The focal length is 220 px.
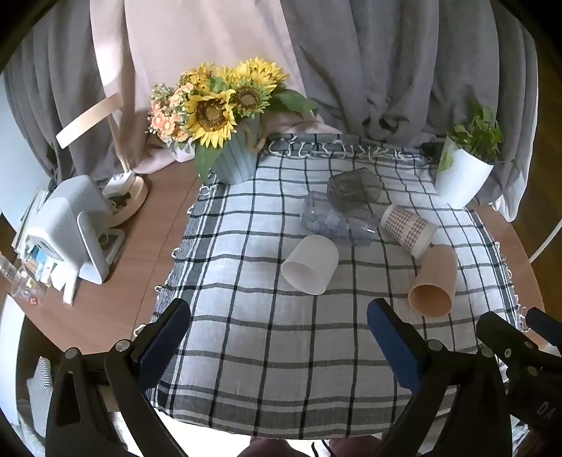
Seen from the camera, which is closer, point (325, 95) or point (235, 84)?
point (235, 84)

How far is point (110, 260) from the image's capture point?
1.173 feet

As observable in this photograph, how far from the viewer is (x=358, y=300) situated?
0.969 ft

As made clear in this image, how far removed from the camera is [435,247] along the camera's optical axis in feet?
0.95

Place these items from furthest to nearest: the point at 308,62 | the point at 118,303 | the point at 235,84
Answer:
1. the point at 308,62
2. the point at 118,303
3. the point at 235,84

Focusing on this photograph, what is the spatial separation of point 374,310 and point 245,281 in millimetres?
256

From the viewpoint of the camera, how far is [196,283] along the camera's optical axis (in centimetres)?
32.6

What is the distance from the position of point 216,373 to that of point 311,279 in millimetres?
183

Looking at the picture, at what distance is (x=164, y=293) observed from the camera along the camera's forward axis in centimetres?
31.6

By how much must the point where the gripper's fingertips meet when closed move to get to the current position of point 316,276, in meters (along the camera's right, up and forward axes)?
(0.048, -0.012, 0.135)

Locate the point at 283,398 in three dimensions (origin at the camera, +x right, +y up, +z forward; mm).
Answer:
(6, -200, 218)

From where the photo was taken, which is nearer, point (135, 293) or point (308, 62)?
point (135, 293)

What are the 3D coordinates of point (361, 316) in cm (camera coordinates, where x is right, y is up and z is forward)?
(11.8, -11.1, 28.0)

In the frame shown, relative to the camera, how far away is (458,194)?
37.8 cm

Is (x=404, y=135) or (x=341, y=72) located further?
(x=404, y=135)

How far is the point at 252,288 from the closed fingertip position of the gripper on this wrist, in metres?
0.20

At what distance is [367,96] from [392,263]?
39.6 cm

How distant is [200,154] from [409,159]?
1.774 feet

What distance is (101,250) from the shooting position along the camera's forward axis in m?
0.31

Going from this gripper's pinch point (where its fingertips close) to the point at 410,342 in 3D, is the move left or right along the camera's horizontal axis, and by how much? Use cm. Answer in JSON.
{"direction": "right", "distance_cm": 5.0}

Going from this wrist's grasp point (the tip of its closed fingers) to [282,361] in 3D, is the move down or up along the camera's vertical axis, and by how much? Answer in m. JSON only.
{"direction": "down", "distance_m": 0.125}

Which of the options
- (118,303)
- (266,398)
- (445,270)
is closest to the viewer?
(266,398)

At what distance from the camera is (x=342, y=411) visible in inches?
7.83

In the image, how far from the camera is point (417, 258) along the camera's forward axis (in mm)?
311

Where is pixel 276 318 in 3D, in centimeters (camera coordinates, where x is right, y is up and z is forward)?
(-0.2, -11.1, 28.8)

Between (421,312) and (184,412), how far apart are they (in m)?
0.37

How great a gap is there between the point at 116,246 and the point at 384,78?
72.7 centimetres
